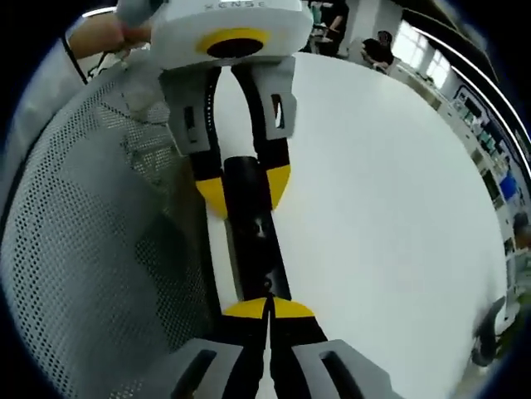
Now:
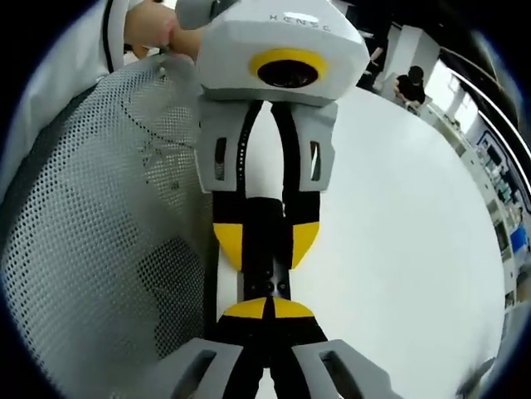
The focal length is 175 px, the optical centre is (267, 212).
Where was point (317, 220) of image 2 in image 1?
[288, 163]
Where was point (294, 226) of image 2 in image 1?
[268, 171]
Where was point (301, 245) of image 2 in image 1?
[277, 188]
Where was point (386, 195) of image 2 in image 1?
[358, 144]
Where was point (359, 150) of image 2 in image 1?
[326, 108]
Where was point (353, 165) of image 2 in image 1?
[322, 121]
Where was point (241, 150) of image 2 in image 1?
[208, 114]
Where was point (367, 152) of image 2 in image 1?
[335, 109]
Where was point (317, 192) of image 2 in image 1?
[284, 138]
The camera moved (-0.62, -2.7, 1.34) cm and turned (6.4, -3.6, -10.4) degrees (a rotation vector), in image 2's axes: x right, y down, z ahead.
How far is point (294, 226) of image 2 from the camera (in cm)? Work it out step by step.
Match in image 1: (268, 171)
Lens distortion: small
Corrected for the turn = (268, 171) rotated by (-6.4, 3.6, 10.4) degrees = (284, 193)
Parallax in y = 193 - 226 = -33 px
Pixels from centre = 193 - 212 = -19 px
Depth = (focal length · move down - pixels from centre · move ahead) / parallax = (175 · (-2.7) - (-19) · 1.34) / (-33) = (-472.5 - (-25.46)) / (-33) = -447.04 / (-33) = 13.5 cm
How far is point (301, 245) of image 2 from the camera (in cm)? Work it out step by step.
Match in image 1: (277, 188)
Lens distortion: small
Corrected for the turn = (277, 188) rotated by (-6.4, 3.6, 10.4) degrees = (290, 211)
Parallax in y = 211 - 245 = -34 px
Pixels from centre = 211 - 212 = -1 px
Depth = (focal length · move down - pixels from centre · move ahead) / parallax = (175 · (-2.7) - (-1) · 1.34) / (-34) = (-472.5 - (-1.34)) / (-34) = -471.16 / (-34) = 13.9 cm
